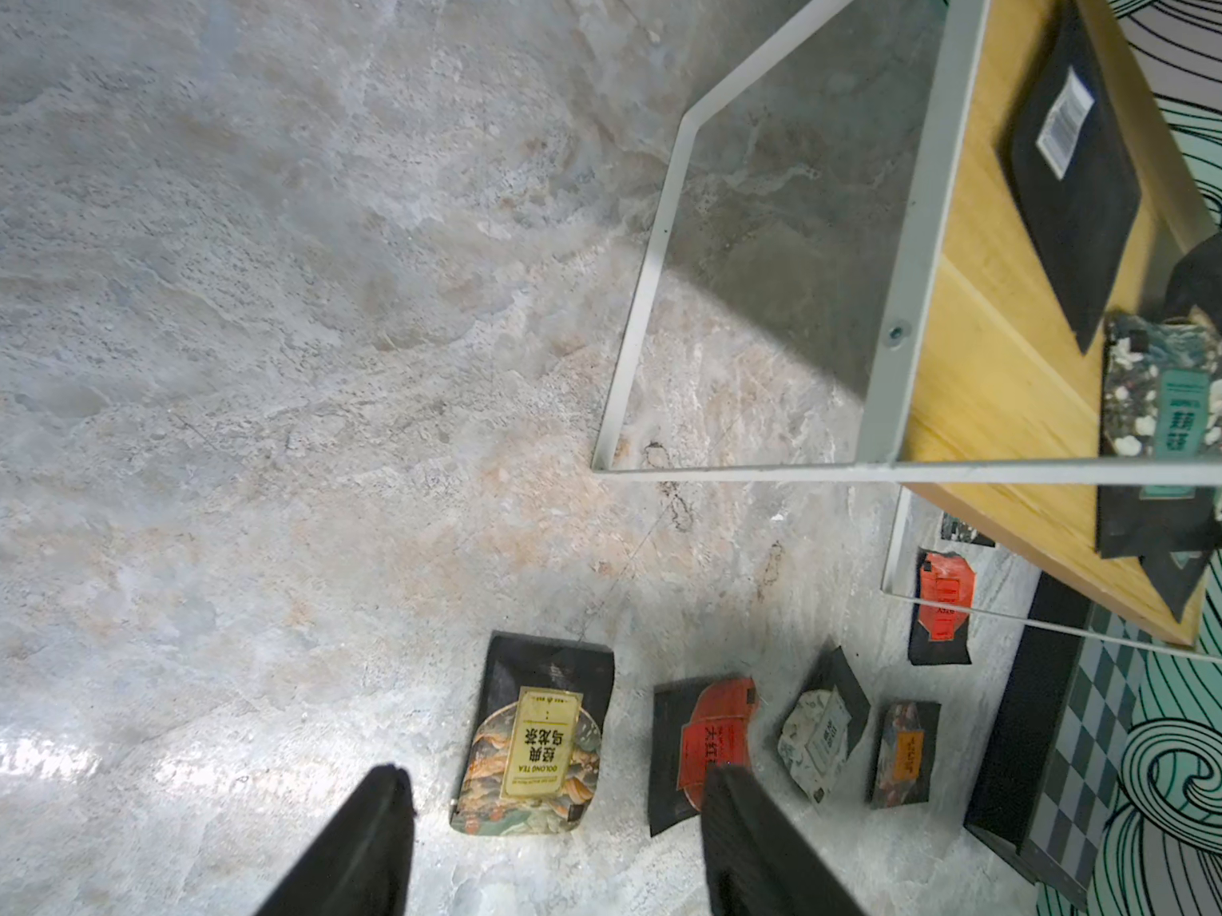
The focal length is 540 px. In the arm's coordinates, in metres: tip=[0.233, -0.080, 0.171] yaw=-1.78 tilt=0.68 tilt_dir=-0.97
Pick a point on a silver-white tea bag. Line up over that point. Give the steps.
Silver-white tea bag: at (820, 736)
Going straight down, the gripper lands at: (379, 610)
Error right in the picture ≈ 0.295 m
Error up in the picture ≈ -0.111 m
Picture right, in the arm's axes = (cos(yaw), sin(yaw)) = (cos(-1.78), sin(-1.78)) = (-0.208, -0.978)
Picture up, in the arm's axes = (-sin(yaw), cos(yaw)) = (0.978, -0.208)
Move = error right · picture right + error up · picture up = 0.295 · (-0.208, -0.978) + (-0.111) · (0.978, -0.208) = (-0.170, -0.265) m
New position = tip + move = (0.233, -0.080) + (-0.170, -0.265) = (0.063, -0.345) m
Length of the move = √((-0.170)² + (-0.265)²) = 0.315 m
Lined up to begin with (within 0.02 m)? 0.315 ≥ 0.02, so no
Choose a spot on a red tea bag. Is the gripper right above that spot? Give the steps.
Red tea bag: at (712, 723)
Going straight down, the gripper lands at: (379, 610)
Error right in the picture ≈ 0.197 m
Error up in the picture ≈ -0.085 m
Picture right, in the arm's axes = (cos(yaw), sin(yaw)) = (cos(-1.78), sin(-1.78)) = (-0.208, -0.978)
Picture up, in the arm's axes = (-sin(yaw), cos(yaw)) = (0.978, -0.208)
Move = error right · picture right + error up · picture up = 0.197 · (-0.208, -0.978) + (-0.085) · (0.978, -0.208) = (-0.124, -0.175) m
New position = tip + move = (0.233, -0.080) + (-0.124, -0.175) = (0.109, -0.255) m
Length of the move = √((-0.124)² + (-0.175)²) = 0.214 m
Lined up (within 0.02 m)? 0.214 ≥ 0.02, so no
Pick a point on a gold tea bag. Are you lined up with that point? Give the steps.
Gold tea bag: at (534, 740)
Going straight down, the gripper lands at: (379, 610)
Error right in the picture ≈ 0.076 m
Error up in the picture ≈ -0.070 m
Picture right, in the arm's axes = (cos(yaw), sin(yaw)) = (cos(-1.78), sin(-1.78)) = (-0.208, -0.978)
Picture up, in the arm's axes = (-sin(yaw), cos(yaw)) = (0.978, -0.208)
Move = error right · picture right + error up · picture up = 0.076 · (-0.208, -0.978) + (-0.070) · (0.978, -0.208) = (-0.084, -0.060) m
New position = tip + move = (0.233, -0.080) + (-0.084, -0.060) = (0.149, -0.140) m
Length of the move = √((-0.084)² + (-0.060)²) = 0.103 m
Lined up (within 0.02 m)? 0.103 ≥ 0.02, so no
